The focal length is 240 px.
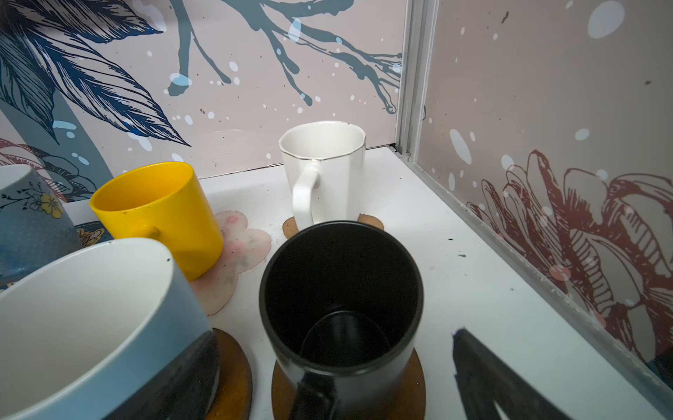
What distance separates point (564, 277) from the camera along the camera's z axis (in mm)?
264

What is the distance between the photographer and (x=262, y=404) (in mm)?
168

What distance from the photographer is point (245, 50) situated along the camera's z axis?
0.388 m

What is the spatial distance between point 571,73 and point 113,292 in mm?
389

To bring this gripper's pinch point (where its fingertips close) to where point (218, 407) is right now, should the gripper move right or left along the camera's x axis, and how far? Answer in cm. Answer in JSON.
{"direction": "left", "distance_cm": 7.9}

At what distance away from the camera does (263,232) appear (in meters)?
0.305

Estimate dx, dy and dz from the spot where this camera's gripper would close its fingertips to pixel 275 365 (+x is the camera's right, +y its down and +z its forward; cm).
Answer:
(-4.5, 6.1, 8.3)

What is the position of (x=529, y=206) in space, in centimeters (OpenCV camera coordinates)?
(23.6, -0.1, 28.5)

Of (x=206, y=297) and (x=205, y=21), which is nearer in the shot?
(x=206, y=297)

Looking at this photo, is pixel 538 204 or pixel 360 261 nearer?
pixel 360 261

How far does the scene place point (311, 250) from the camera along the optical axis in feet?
0.502

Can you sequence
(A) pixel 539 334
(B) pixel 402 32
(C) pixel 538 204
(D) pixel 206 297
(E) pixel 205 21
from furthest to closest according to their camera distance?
(B) pixel 402 32, (E) pixel 205 21, (C) pixel 538 204, (D) pixel 206 297, (A) pixel 539 334

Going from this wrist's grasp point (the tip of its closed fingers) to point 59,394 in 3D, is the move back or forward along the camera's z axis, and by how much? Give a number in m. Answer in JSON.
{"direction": "back", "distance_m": 0.017}

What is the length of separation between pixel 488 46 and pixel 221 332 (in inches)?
16.41

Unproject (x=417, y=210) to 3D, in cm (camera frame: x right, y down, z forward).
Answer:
(11.4, 0.4, 32.5)

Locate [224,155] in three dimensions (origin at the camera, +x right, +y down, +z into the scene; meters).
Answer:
(-0.215, -0.095, 0.460)

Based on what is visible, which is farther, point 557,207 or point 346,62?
point 346,62

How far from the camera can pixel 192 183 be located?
0.215 metres

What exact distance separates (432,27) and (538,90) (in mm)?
220

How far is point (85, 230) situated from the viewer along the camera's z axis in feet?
1.078

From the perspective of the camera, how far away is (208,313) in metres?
0.223

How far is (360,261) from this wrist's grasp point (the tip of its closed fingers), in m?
0.071

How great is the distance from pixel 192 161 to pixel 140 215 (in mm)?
303

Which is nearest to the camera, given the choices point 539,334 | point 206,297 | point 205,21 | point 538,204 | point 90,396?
point 90,396

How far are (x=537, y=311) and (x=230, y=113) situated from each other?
1.629 feet

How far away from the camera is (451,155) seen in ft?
1.327

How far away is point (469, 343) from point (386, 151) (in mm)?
417
